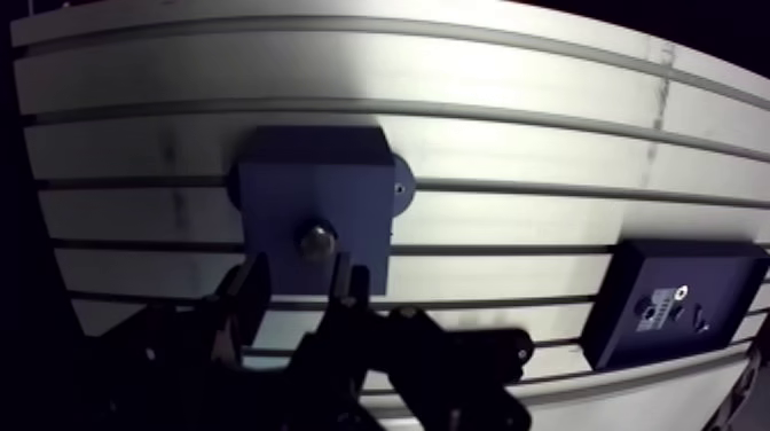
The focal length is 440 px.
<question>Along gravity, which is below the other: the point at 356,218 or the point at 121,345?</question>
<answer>point at 356,218</answer>
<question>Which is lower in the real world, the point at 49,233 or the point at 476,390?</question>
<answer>point at 49,233</answer>
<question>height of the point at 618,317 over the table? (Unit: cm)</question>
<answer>3.0</answer>
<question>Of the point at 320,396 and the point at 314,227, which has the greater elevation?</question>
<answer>point at 320,396</answer>
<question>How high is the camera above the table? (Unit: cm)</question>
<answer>26.2</answer>
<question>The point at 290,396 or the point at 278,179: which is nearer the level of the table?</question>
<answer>point at 278,179</answer>
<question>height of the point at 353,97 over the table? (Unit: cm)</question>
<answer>0.0</answer>
